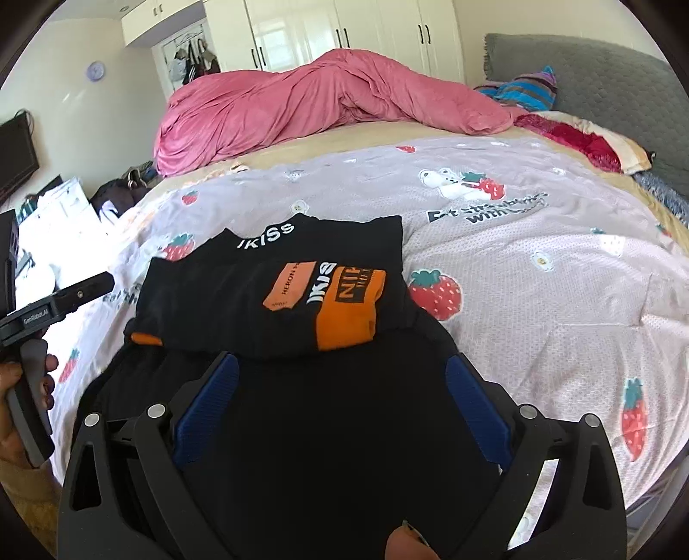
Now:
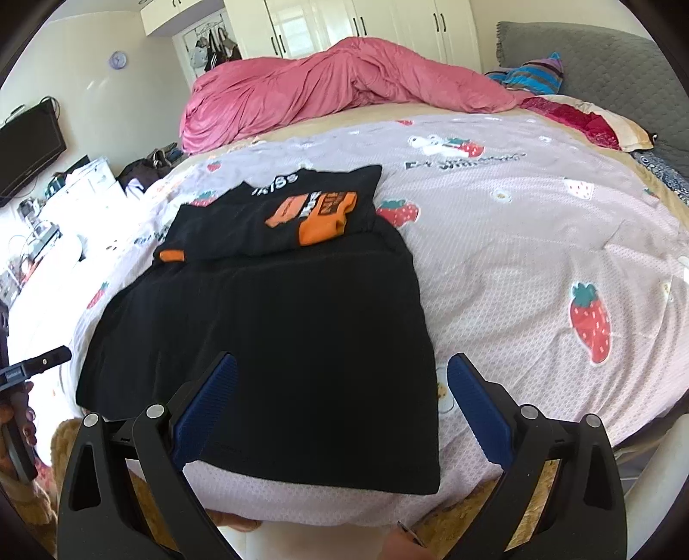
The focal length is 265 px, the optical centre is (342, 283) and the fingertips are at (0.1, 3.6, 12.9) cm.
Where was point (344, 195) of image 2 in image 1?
[370, 274]
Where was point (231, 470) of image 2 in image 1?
out of view
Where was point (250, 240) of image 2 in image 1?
[246, 332]
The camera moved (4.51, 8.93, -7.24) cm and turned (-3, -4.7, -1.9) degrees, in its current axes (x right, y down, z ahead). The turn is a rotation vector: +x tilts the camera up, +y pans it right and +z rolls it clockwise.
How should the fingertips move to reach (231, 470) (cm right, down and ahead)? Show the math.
Same point in image 1: out of view, so can't triangulate
Depth: about 15.0 cm
Right of the camera: about -8.5 cm
Down from the camera: about 14.2 cm
Offset = (right, down, depth) - fingertips = (-8.5, 14.2, 15.0) - (0.1, 3.6, 12.9) = (-8.6, 10.6, 2.1) cm
Would the fingertips close on that exact spot? no
